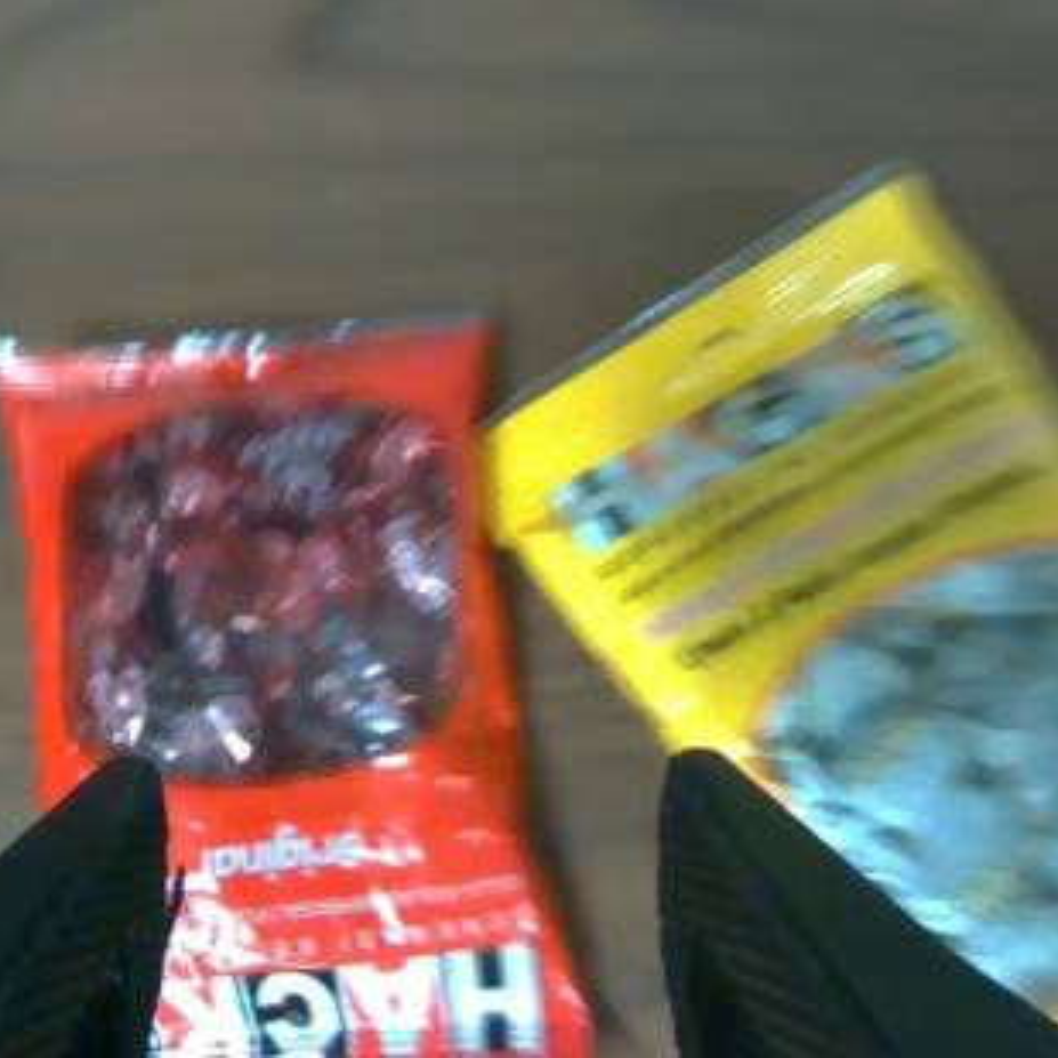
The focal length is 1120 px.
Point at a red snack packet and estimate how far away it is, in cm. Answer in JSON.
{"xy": [244, 463], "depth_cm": 23.2}
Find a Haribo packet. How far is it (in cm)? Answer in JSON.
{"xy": [823, 525], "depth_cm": 21.3}
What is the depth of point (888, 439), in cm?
21.8
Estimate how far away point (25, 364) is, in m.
0.250
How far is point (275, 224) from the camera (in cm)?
28.0
